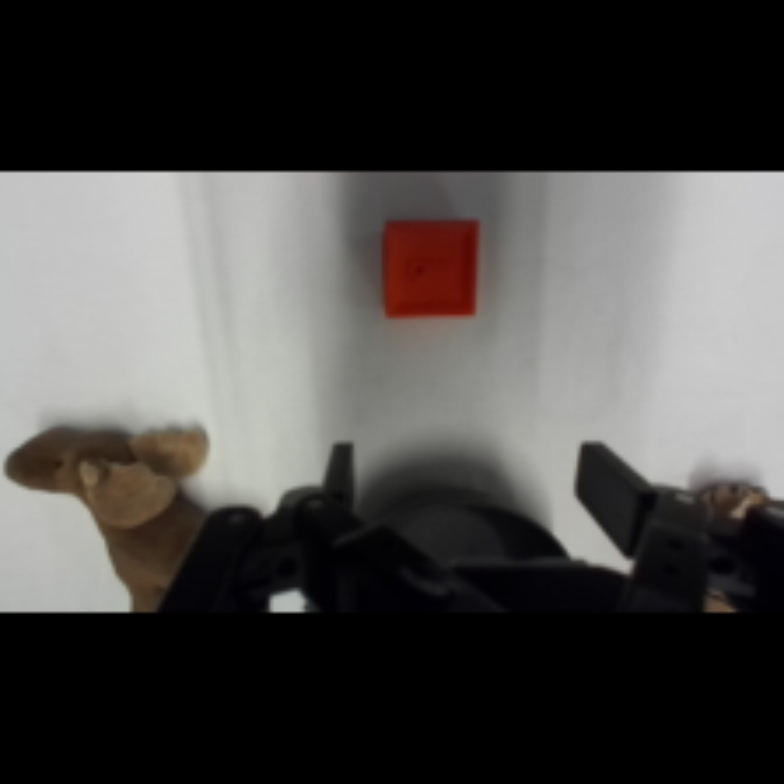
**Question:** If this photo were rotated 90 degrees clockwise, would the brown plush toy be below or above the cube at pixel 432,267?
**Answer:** above

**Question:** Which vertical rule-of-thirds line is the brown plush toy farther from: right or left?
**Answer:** right

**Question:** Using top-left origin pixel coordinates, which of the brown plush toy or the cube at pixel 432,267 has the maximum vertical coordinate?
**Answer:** the brown plush toy

